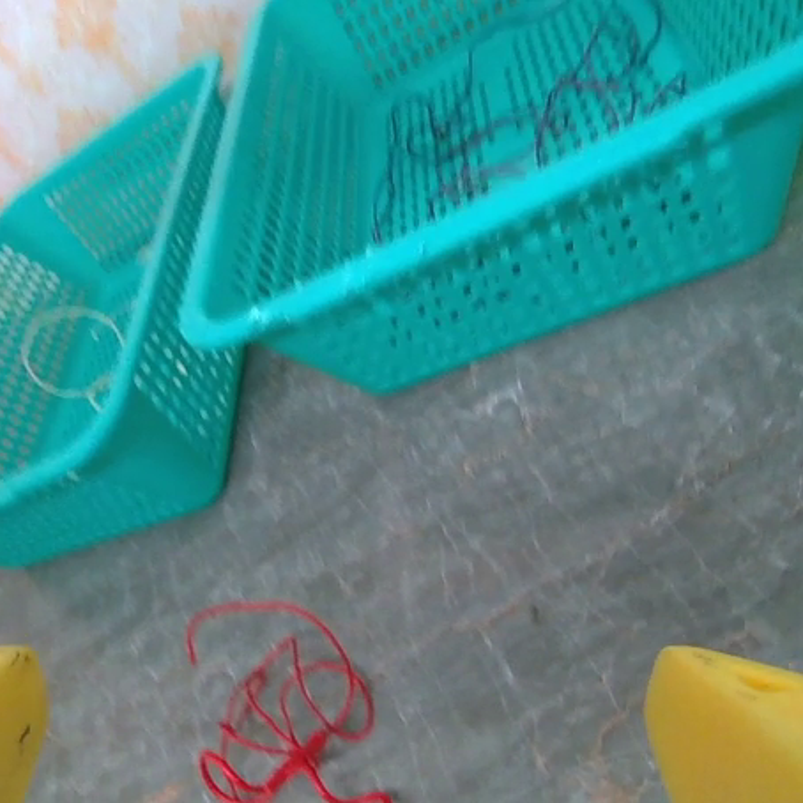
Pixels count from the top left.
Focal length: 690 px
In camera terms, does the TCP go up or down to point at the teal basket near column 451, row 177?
up
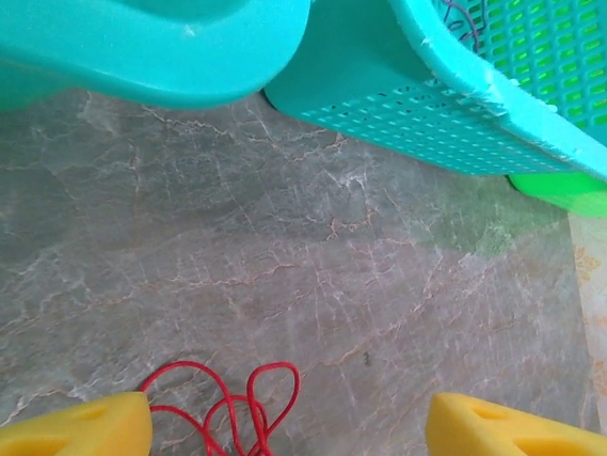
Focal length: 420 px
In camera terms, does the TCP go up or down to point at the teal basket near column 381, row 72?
up
